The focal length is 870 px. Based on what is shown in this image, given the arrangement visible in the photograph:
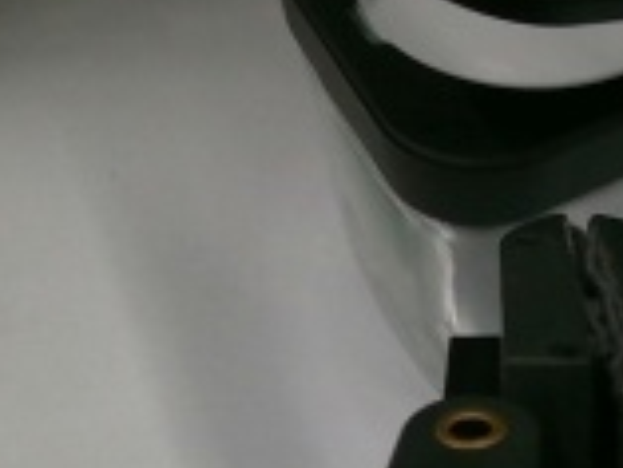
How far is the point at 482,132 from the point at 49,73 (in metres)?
0.175

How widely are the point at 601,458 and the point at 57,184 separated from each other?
18.8 centimetres

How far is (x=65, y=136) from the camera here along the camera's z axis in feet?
0.805

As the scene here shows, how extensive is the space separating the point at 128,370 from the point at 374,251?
5.9 centimetres

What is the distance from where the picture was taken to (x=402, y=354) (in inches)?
7.46

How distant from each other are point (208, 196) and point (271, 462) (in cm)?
7.3

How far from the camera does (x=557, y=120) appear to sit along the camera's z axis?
0.115 m

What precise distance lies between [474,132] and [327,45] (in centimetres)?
3.0

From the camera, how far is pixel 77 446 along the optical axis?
0.629 feet

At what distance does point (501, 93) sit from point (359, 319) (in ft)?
0.289

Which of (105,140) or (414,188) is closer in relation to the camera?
(414,188)

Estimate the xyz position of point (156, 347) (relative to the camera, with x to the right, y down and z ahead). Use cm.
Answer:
(-3.2, 2.5, 20.2)

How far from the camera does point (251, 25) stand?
0.857ft

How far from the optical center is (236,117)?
24.0cm

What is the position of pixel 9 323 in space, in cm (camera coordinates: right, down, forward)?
(-6.5, 2.0, 21.3)

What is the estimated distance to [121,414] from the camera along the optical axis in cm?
19.4

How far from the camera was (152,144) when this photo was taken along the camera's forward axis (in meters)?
0.239

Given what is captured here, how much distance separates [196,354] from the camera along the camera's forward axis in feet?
0.653

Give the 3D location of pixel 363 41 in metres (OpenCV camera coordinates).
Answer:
(0.008, -0.029, 0.130)
